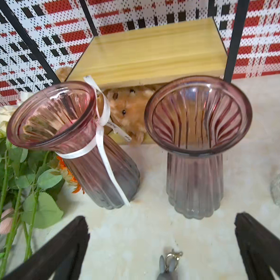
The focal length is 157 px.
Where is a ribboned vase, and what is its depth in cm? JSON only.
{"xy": [80, 145], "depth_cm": 18.5}
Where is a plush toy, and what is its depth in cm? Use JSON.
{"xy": [129, 109], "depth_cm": 33.5}
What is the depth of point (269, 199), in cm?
28.7
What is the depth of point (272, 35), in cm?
43.2
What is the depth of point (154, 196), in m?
0.323
